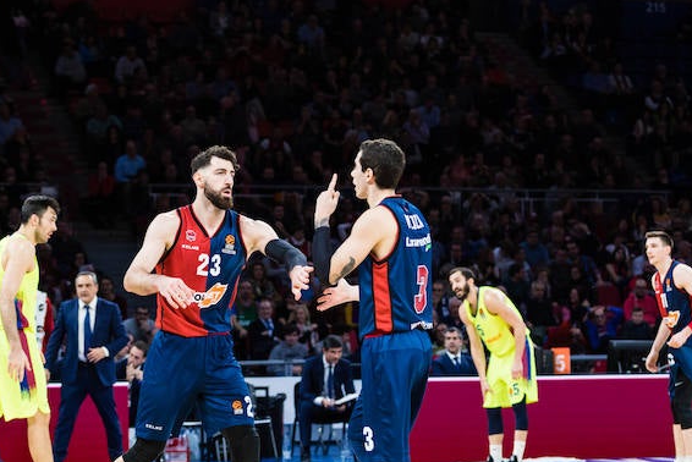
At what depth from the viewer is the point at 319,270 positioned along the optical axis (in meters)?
6.76

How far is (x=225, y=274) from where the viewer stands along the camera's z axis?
7519 mm

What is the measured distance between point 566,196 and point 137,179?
700 cm

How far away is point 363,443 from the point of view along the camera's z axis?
7.02m

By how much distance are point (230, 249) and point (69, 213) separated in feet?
45.5

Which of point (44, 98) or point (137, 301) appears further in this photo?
point (44, 98)

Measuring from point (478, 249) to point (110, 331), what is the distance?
879 cm

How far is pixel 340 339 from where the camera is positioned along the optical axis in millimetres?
16387

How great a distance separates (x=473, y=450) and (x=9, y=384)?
7.31 metres

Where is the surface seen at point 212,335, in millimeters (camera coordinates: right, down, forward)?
(-719, 562, 7467)

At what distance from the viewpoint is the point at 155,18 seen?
2751cm

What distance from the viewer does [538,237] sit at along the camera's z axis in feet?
71.2

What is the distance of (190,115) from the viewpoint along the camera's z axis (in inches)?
886

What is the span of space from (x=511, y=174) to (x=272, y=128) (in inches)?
160

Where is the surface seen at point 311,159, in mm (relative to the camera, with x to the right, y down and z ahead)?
(-561, -1148, 22447)

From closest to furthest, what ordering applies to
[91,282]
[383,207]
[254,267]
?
[383,207] < [91,282] < [254,267]

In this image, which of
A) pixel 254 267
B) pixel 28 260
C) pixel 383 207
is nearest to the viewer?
pixel 383 207

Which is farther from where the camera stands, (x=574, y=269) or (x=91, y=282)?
(x=574, y=269)

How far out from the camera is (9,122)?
2138 centimetres

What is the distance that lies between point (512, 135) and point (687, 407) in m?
12.9

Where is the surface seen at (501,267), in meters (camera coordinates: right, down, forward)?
(2.27, 0.53, 20.50)

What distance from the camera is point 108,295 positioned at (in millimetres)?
17390

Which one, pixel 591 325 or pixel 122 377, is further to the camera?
pixel 591 325
